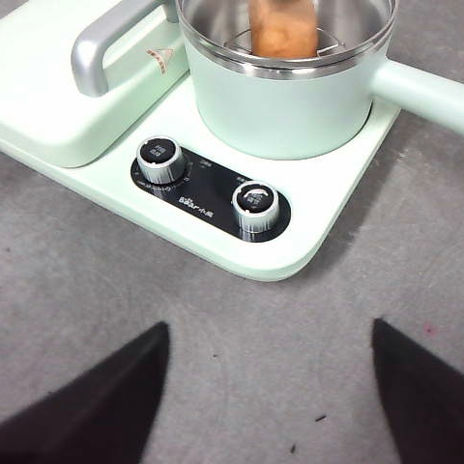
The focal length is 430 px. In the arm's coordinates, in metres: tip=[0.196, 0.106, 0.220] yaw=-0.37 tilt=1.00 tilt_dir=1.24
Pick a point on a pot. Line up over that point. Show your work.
Pot: pixel (285, 107)
Where the gripper would land: (286, 457)
Offset right in the image ≈ 0.005 m
Offset up in the image ≈ 0.198 m
Image right, in the arm's axes = (cos(yaw), sin(yaw)) = (cos(-0.37), sin(-0.37)) = (0.932, -0.362)
Image up, in the arm's axes = (-sin(yaw), cos(yaw)) = (0.362, 0.932)
Move = offset right × image right + offset up × image up = 0.005 × (0.932, -0.362) + 0.198 × (0.362, 0.932) = (0.076, 0.183) m
Target = tip + move = (0.196, 0.106) + (0.076, 0.183) = (0.272, 0.289) m
Length of the move = √(0.076² + 0.183²) = 0.198 m
Lined up before the move (within 0.02 m)? 0.198 ≥ 0.02, so no
